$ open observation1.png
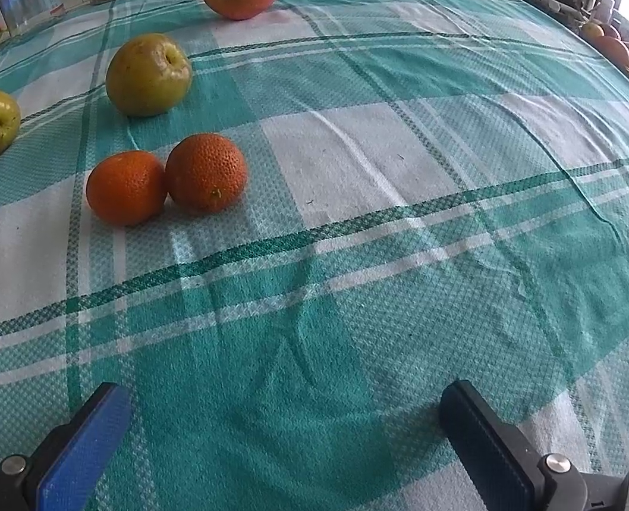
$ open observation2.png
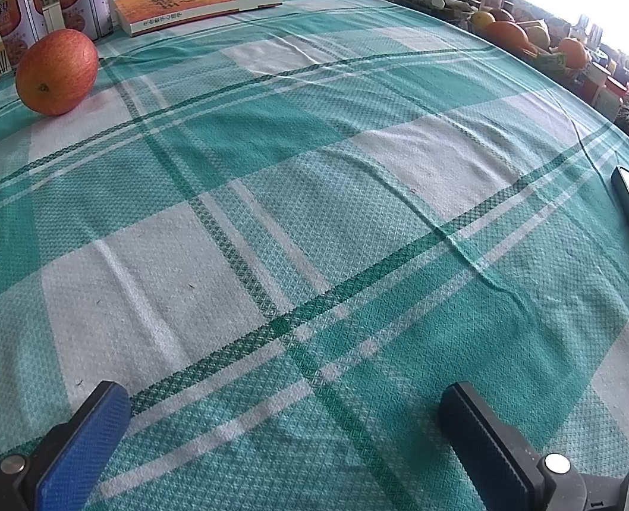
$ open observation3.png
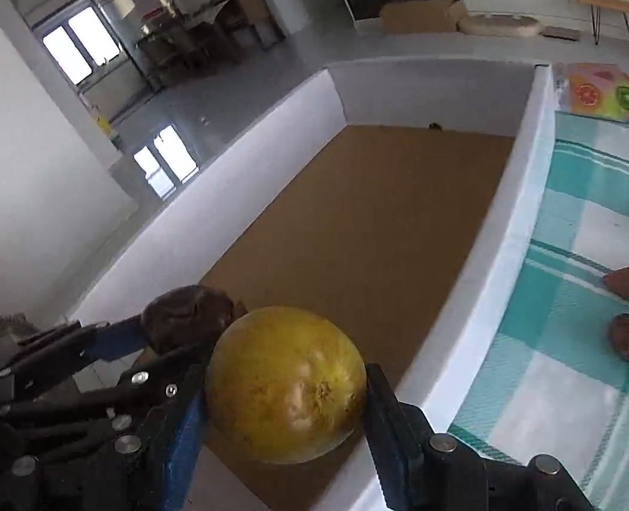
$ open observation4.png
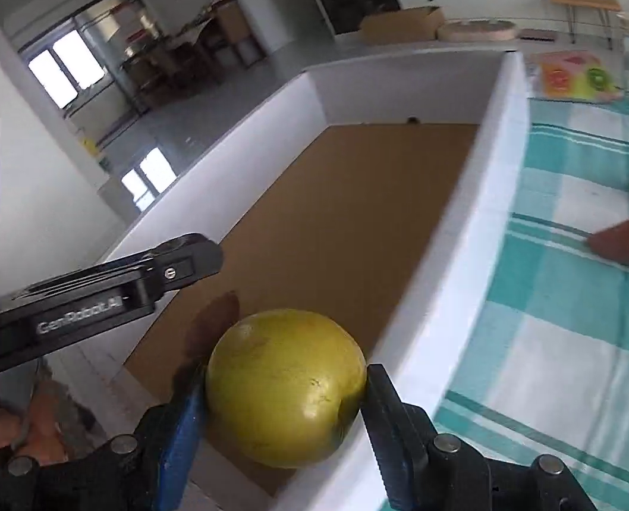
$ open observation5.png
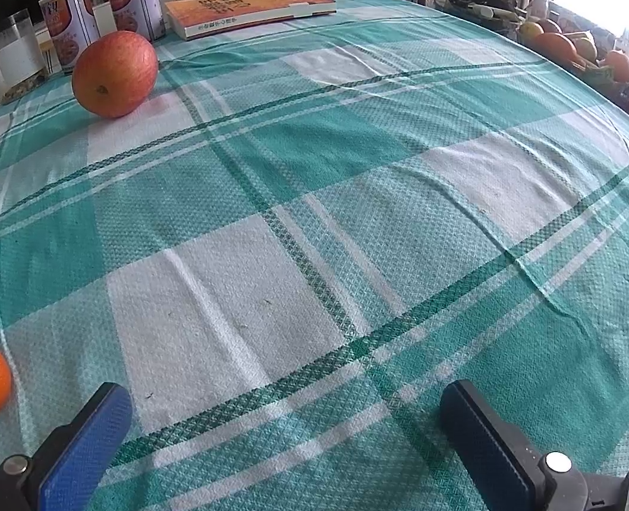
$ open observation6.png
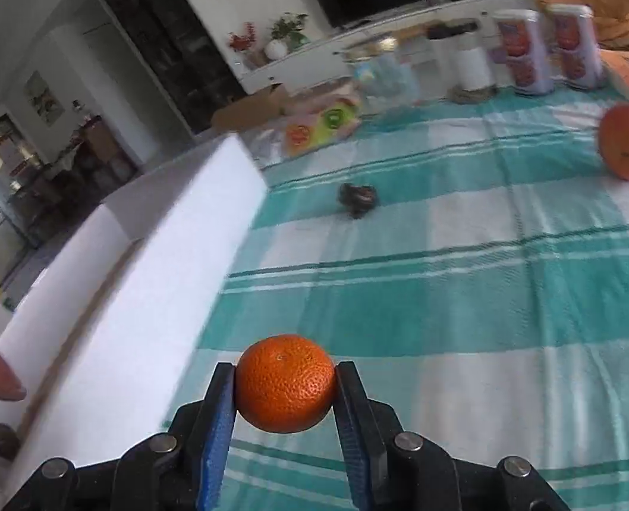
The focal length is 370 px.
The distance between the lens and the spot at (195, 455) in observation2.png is 9.1 centimetres.
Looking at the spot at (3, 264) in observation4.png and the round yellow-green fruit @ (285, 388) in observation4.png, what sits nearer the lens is the round yellow-green fruit @ (285, 388) in observation4.png.
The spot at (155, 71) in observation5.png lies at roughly 22.9 centimetres from the camera.
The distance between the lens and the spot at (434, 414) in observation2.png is 10.4 centimetres.
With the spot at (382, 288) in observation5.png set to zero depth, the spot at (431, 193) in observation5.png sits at 3.6 centimetres.
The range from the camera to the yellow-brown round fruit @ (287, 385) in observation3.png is 8.8 centimetres.
